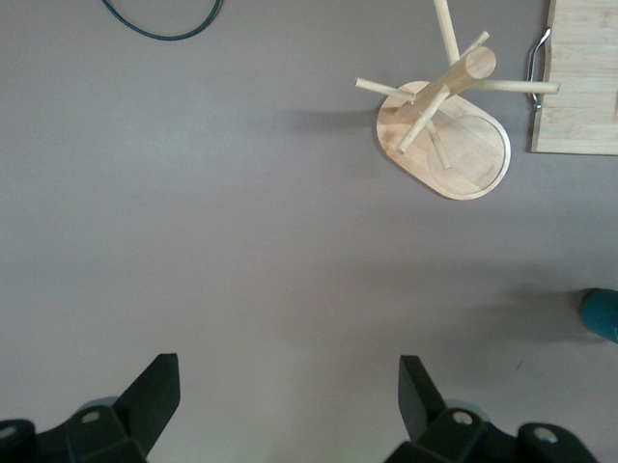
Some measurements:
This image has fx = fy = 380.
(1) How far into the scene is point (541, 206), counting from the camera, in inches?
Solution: Its depth is about 23.5 in.
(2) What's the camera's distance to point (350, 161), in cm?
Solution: The camera is 59.0 cm from point (350, 161).
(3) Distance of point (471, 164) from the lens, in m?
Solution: I'd say 0.579 m.
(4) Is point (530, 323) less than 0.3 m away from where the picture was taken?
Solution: no
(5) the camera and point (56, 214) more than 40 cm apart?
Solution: yes
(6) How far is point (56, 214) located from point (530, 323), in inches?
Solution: roughly 32.0 in
